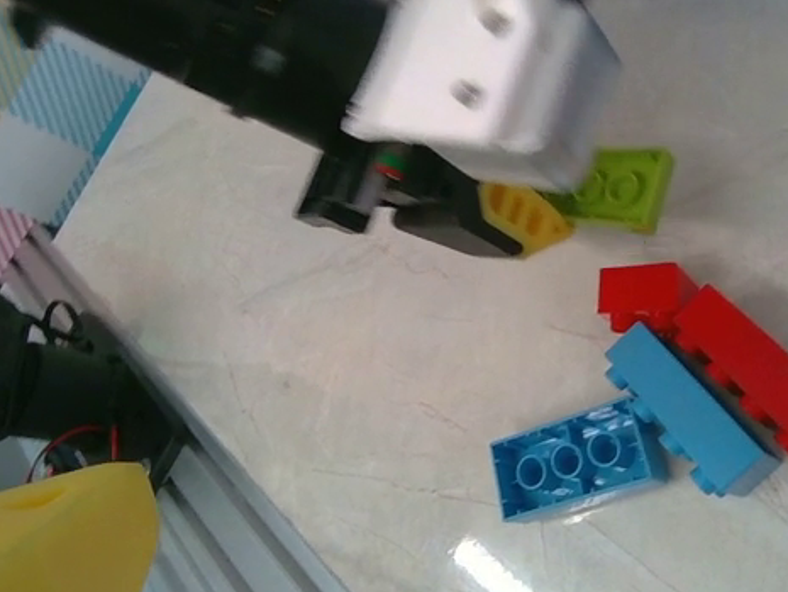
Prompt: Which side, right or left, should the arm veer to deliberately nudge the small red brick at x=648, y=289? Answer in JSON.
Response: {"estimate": "right"}

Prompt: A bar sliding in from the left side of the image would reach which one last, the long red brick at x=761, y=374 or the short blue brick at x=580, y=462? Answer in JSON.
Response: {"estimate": "the long red brick"}

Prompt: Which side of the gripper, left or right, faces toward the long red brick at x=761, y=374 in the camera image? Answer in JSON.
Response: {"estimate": "right"}

